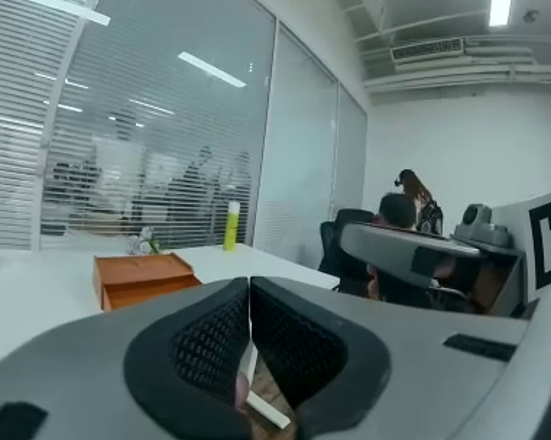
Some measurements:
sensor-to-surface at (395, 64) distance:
226 centimeters.
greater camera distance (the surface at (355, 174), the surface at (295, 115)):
The surface at (355, 174).
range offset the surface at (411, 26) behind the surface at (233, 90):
93 centimeters.
